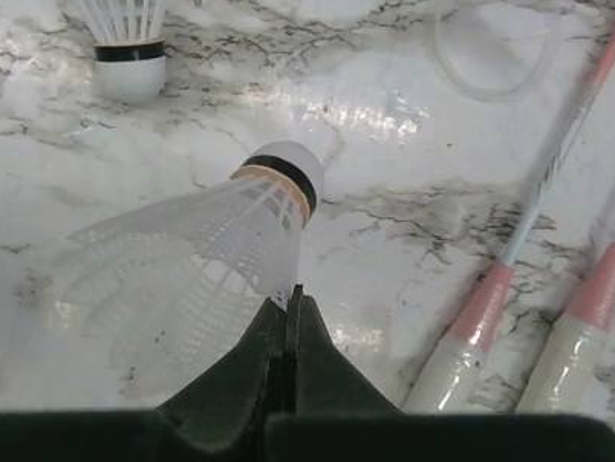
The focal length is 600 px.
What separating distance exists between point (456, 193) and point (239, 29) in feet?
0.42

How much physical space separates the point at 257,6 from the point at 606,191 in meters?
0.20

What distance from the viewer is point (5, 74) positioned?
24.0 cm

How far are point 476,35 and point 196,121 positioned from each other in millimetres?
139

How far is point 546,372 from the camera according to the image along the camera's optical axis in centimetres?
30.2

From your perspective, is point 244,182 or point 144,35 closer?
point 244,182

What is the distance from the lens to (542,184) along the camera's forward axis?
0.30 meters

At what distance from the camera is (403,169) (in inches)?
11.25

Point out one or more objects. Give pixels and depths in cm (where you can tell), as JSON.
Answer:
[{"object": "rackets", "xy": [598, 288], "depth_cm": 29.8}, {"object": "shuttlecock", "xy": [198, 268]}]

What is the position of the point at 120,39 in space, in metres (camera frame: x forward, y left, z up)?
(0.224, 0.070, 0.071)

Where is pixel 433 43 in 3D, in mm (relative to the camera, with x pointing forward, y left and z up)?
(281, -59, 88)

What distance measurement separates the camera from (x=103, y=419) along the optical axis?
3.5 cm

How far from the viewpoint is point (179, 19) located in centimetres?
25.3

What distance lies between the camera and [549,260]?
0.31 metres

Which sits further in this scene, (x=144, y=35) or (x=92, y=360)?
(x=92, y=360)

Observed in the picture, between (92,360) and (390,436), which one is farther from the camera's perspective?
(92,360)

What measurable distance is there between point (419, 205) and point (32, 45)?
18.3 centimetres

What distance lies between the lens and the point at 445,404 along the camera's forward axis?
0.29m
